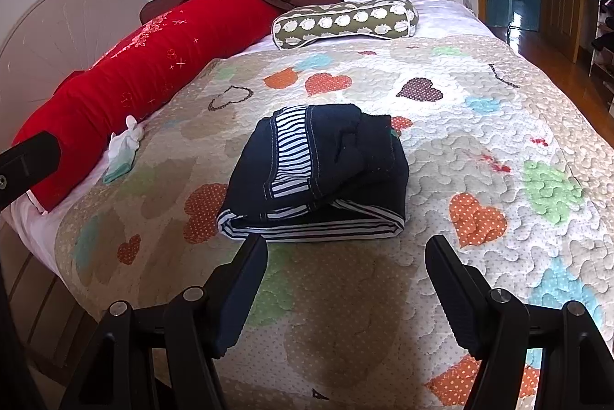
[INFO] the quilt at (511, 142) z-depth: 0.301 metres
[INFO] true width of the pants: 0.178 metres
[INFO] est. distance the pants at (317, 176) to the quilt: 0.237 metres
